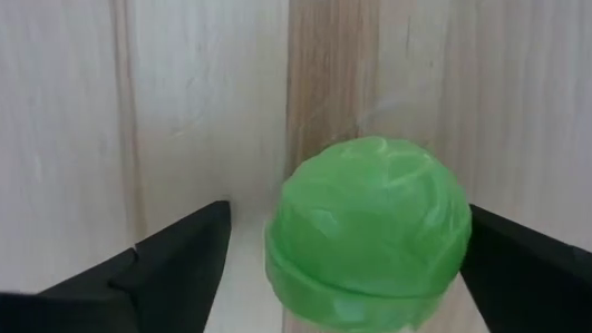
- How far is the point at [583, 180] to the green ball seen at [367, 236]? Answer in a sentence.
- My estimate is 86 millimetres.
- Depth estimate for the point at [171, 91], please. Tell me briefly.
- About 98 millimetres.
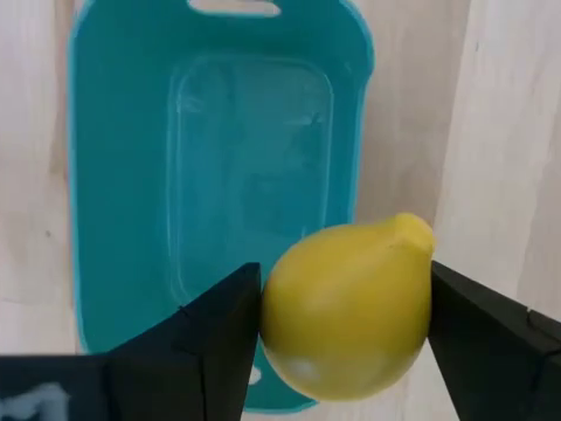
- How far is the point at [305, 146] to the yellow lemon seen at [350, 305]? Answer in a sentence.
- My estimate is 114 millimetres.
- Depth estimate for the yellow lemon seen at [350, 305], please. Tell me briefly.
- About 90 millimetres.
